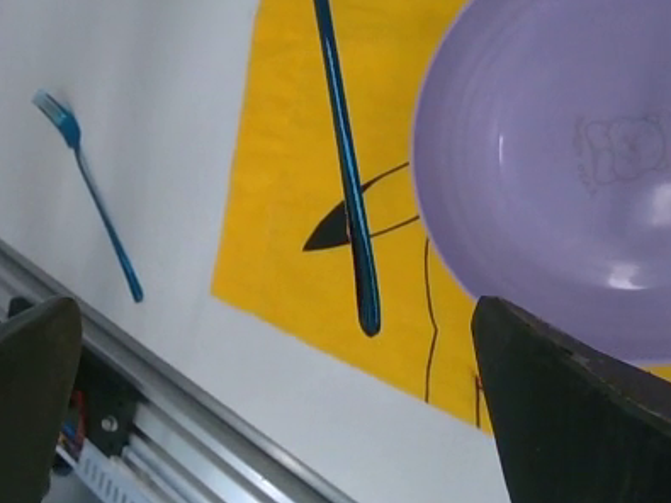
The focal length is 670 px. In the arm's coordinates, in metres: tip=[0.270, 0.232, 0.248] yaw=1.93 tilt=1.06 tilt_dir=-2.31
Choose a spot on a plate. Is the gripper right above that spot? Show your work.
Plate: pixel (625, 116)
Where the gripper would land: (567, 267)
Gap right in the picture: about 0.027 m
Gap up in the picture: about 0.072 m
Picture right, in the arm's axes = (cos(yaw), sin(yaw)) = (cos(1.93), sin(1.93)) = (-0.352, 0.936)
Picture up, in the arm's axes = (-sin(yaw), cos(yaw)) = (-0.936, -0.352)
Move = gap right * picture right + gap up * picture up = 0.027 * (-0.352, 0.936) + 0.072 * (-0.936, -0.352) = (-0.077, 0.000) m
Goal = tip + move = (0.270, 0.232) + (-0.077, 0.000) = (0.193, 0.232) m
Length of the move = sqrt((-0.077)^2 + 0.000^2) = 0.077 m
Lined up (within 0.02 m)? 0.077 >= 0.02, so no
